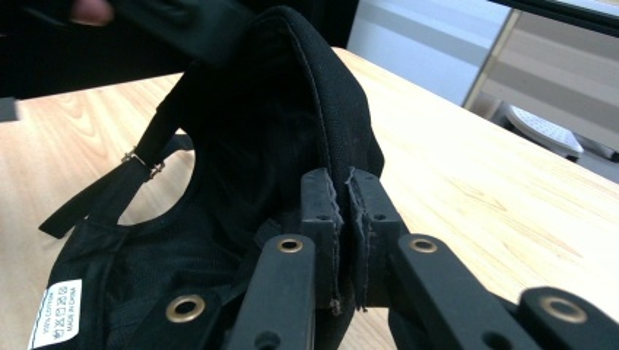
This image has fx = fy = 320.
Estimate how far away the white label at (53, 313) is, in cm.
18.3
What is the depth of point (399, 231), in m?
0.078
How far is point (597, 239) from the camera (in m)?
0.310
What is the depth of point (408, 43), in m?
1.401
